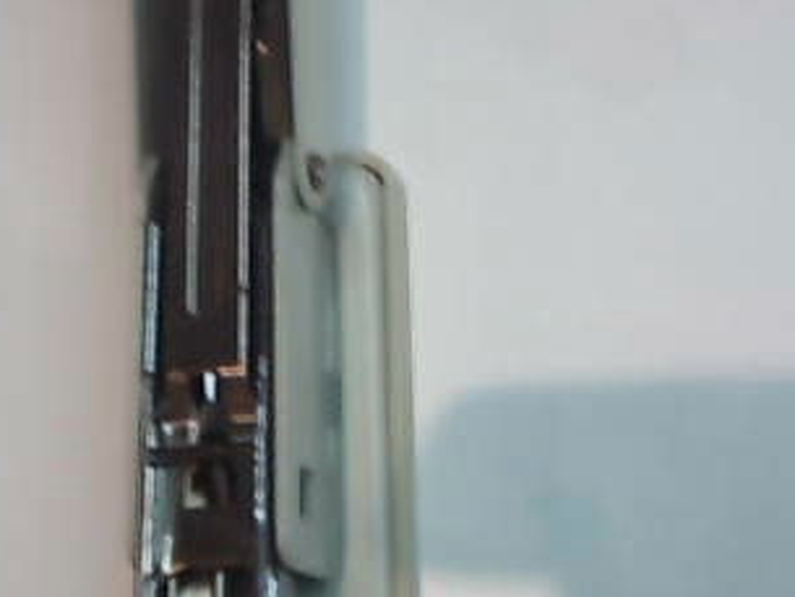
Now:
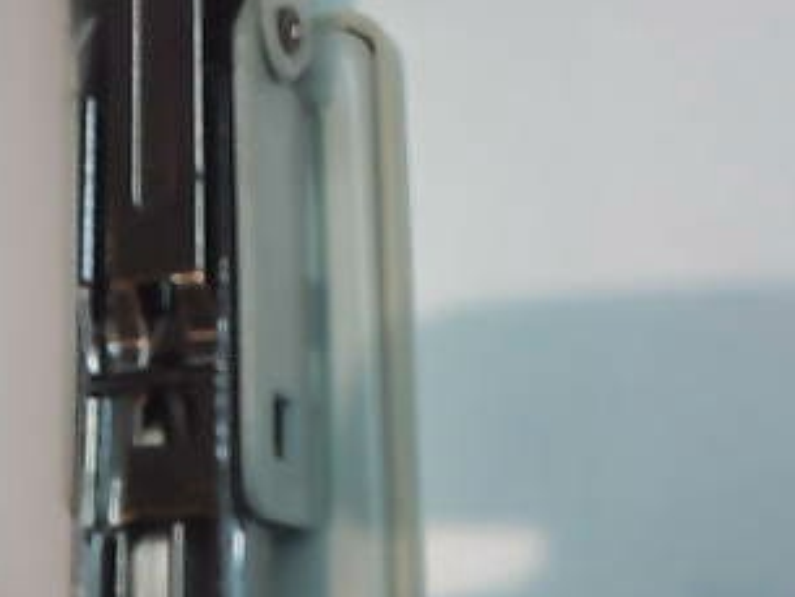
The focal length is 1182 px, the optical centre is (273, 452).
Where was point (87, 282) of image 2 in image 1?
[149, 373]
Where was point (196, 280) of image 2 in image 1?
[239, 373]
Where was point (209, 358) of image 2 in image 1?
[249, 437]
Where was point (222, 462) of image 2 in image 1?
[260, 523]
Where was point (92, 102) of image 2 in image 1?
[154, 227]
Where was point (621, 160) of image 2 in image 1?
[588, 276]
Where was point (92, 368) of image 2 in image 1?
[150, 444]
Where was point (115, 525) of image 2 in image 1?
[168, 573]
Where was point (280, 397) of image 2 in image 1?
[304, 468]
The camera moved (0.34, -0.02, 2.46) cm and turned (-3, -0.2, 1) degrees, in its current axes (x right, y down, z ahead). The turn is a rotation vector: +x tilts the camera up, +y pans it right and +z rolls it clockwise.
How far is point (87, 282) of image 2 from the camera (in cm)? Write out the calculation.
In image 1: (149, 373)
Lens distortion: small
With the camera's turn undone = (149, 373) rotated by (3, 0.2, -1) degrees = (151, 313)
Shift in x = 151 − 87 = 64 px
Pixels from centre = 151 − 273 = -122 px
Depth = (focal length × move right − pixels from centre × move ahead) / shift = (1182 × 0.34 − (-122) × 2.46) / 64 = (401.88 − (-300.12)) / 64 = 702 / 64 = 11.0 cm
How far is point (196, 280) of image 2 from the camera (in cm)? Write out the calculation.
In image 1: (239, 373)
Lens distortion: small
With the camera's turn undone = (239, 373) rotated by (3, 0.2, -1) degrees = (241, 311)
Shift in x = 241 − 196 = 45 px
Pixels from centre = 241 − 273 = -32 px
Depth = (focal length × move right − pixels from centre × move ahead) / shift = (1182 × 0.34 − (-32) × 2.46) / 45 = (401.88 − (-78.72)) / 45 = 480.6 / 45 = 10.7 cm
